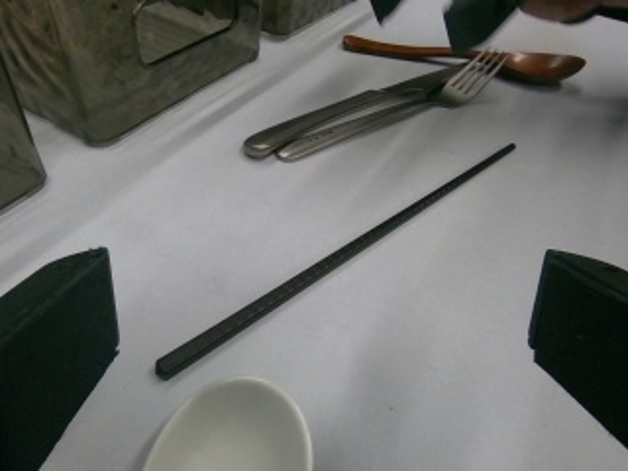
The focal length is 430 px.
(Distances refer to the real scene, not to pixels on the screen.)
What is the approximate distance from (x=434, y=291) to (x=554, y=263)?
0.109 meters

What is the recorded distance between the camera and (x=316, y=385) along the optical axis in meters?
0.146

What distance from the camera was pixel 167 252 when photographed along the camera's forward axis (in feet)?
0.571

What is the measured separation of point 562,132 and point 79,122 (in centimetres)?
29.6

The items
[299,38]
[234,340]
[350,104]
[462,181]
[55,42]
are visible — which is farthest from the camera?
[299,38]

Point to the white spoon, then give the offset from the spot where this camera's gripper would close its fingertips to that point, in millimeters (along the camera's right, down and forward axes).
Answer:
[232,432], offset (-27, 54, 16)

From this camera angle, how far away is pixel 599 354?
0.227 feet

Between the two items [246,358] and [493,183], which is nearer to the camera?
[246,358]

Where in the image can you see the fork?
(471, 81)

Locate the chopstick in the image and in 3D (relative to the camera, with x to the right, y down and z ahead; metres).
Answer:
[330,260], at (0.007, 0.010, 0.183)

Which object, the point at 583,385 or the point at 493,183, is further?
the point at 493,183

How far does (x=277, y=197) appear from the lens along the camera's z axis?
207 mm

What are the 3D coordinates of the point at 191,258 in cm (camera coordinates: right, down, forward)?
(-5.1, 0.9, 17.4)

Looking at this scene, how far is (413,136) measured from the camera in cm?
26.3

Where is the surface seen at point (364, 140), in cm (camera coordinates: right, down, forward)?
(2.9, -5.6, 25.2)

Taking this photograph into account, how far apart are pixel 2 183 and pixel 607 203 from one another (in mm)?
304

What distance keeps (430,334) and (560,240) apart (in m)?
0.099

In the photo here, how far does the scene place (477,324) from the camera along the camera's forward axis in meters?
0.175

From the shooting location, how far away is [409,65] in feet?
1.089

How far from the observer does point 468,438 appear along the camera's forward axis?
14.2 centimetres
